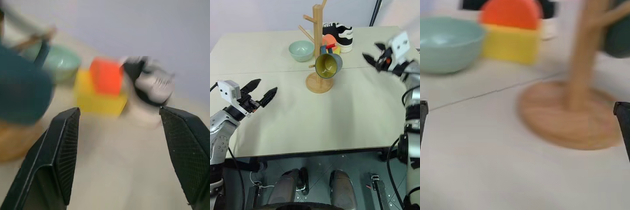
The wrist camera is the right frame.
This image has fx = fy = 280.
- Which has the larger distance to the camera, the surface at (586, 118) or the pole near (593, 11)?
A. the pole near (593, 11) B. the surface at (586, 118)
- B.
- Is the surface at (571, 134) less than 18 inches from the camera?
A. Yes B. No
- A.
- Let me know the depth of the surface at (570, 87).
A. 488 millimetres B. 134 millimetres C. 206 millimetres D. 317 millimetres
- D.
